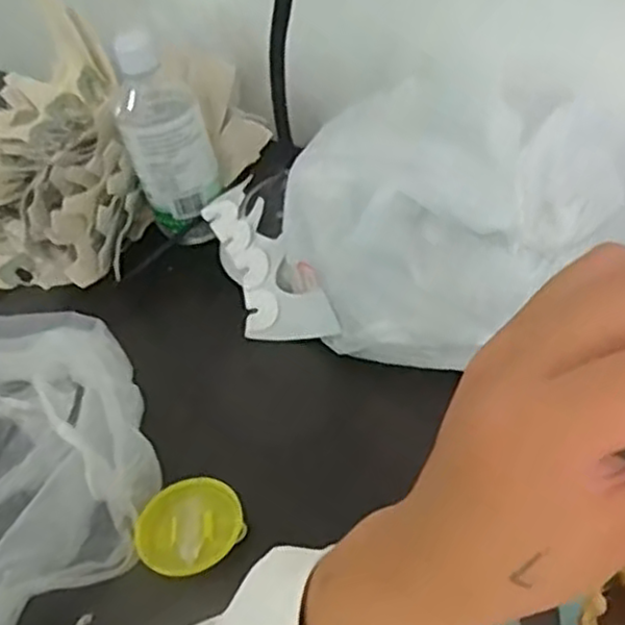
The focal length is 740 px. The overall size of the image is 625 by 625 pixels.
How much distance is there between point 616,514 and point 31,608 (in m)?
0.376

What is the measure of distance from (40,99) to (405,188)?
0.394m

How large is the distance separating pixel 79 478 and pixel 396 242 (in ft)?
0.855

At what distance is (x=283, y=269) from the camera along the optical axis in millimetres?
610

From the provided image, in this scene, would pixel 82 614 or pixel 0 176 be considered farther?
pixel 0 176

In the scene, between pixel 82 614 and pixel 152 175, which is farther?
pixel 152 175

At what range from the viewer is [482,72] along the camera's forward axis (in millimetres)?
599

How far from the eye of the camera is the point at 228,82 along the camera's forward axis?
0.671 meters

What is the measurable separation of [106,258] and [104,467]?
0.798 ft

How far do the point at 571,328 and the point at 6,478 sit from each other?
0.448 meters

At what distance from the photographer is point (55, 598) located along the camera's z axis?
1.478ft

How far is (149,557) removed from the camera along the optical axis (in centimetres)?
47.5

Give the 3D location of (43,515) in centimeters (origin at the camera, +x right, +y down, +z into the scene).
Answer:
(-16.2, 12.5, 46.2)

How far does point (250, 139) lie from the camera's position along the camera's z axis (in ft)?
2.420

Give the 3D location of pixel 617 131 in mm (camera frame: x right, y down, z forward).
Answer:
(206, -121, 486)

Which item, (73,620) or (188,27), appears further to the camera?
(188,27)

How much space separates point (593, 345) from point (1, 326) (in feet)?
1.781

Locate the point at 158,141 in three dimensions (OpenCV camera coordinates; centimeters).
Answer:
(-12.2, -13.7, 63.7)

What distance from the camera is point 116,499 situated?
48.2 cm

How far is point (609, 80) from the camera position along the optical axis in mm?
565

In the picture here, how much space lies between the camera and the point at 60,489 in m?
0.469
